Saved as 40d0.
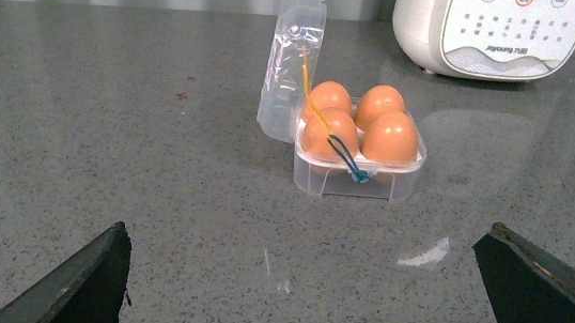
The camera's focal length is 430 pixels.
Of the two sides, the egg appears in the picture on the right.
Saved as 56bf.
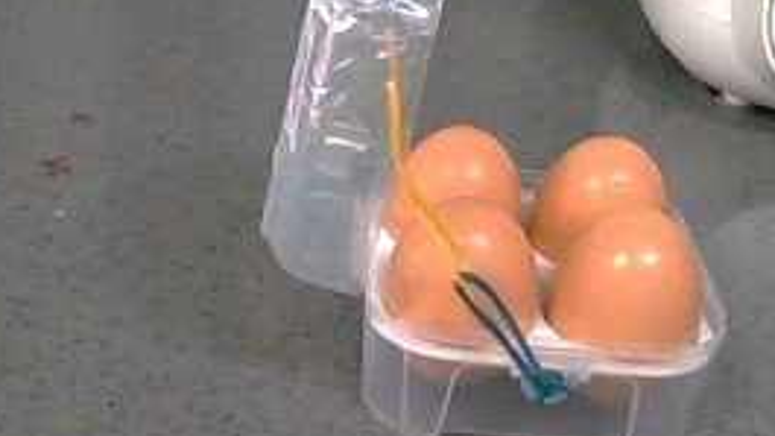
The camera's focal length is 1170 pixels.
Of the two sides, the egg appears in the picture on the right.
